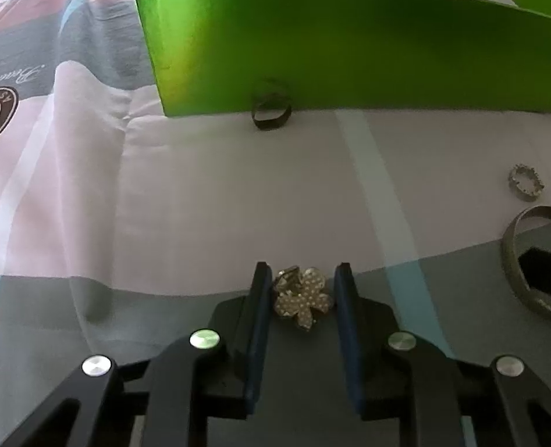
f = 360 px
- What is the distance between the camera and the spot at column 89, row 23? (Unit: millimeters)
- The spot at column 89, row 23 sits about 239 mm away.
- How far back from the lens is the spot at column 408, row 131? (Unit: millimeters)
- Around 179 mm.
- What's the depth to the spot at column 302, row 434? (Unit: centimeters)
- It's 10.6 cm away.
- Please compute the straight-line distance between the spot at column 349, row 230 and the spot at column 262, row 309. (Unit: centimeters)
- My estimate is 6.6 cm.
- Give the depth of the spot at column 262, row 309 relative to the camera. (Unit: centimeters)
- The spot at column 262, row 309 sits about 9.5 cm away.
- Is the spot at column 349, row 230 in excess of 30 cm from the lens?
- no
